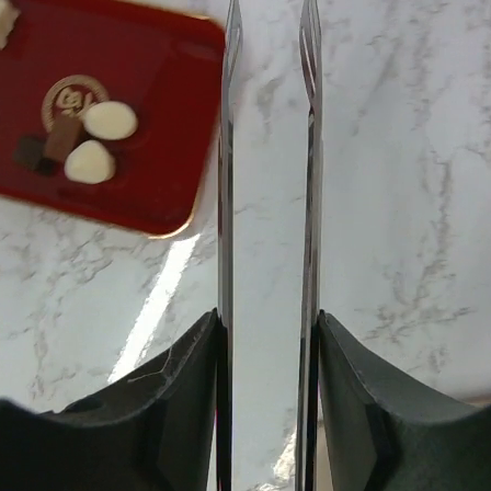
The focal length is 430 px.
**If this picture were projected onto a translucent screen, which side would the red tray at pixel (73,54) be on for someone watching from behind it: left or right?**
right

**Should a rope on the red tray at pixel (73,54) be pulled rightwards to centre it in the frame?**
yes

